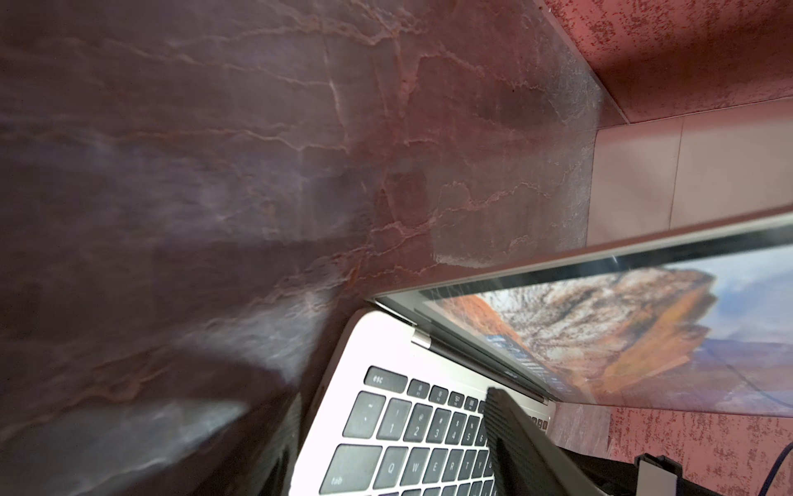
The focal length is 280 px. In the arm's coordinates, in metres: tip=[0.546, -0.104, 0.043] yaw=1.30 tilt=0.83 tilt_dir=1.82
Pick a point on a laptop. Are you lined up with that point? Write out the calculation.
Laptop: at (651, 321)
Where the gripper would land, going straight down: (362, 381)
Offset right in the picture ≈ 0.061 m
Offset up in the picture ≈ 0.027 m
Picture right, in the arm's axes = (cos(yaw), sin(yaw)) = (cos(1.30), sin(1.30)) = (0.267, 0.964)
Picture up, in the arm's axes = (-sin(yaw), cos(yaw)) = (-0.964, 0.267)
Move = offset right × picture right + offset up × picture up = 0.061 × (0.267, 0.964) + 0.027 × (-0.964, 0.267) = (-0.010, 0.066) m
Goal = tip + move = (0.546, -0.104) + (-0.010, 0.066) = (0.536, -0.038) m
Distance to move = √((-0.010)² + 0.066²) = 0.067 m
Lined up (within 0.02 m)? 0.067 ≥ 0.02, so no
